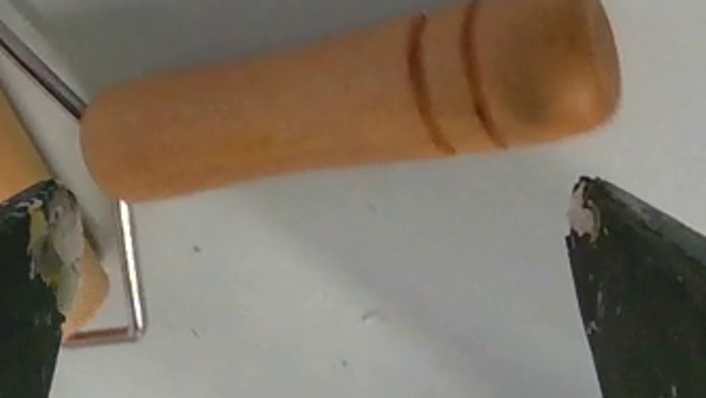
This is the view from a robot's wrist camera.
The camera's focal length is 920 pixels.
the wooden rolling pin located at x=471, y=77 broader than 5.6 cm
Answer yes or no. No.
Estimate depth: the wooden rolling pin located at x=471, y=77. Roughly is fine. 16 cm.
